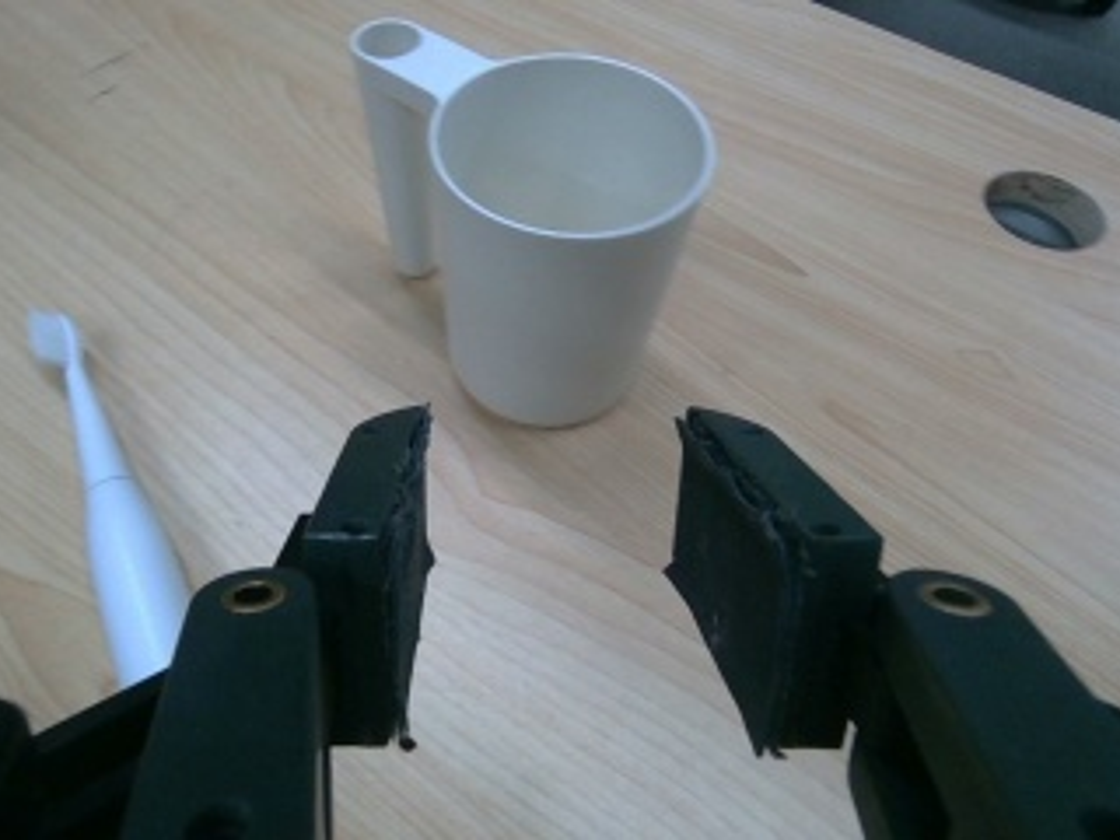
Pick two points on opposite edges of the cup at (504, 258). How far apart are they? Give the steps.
Actual size ≈ 10.9 cm
Opposite edges: (478, 401), (542, 57)
Apparent size = √((542 - 478)² + (401 - 57)²) = 350 px
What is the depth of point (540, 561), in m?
0.242
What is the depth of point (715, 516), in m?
0.088
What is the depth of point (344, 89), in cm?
37.1
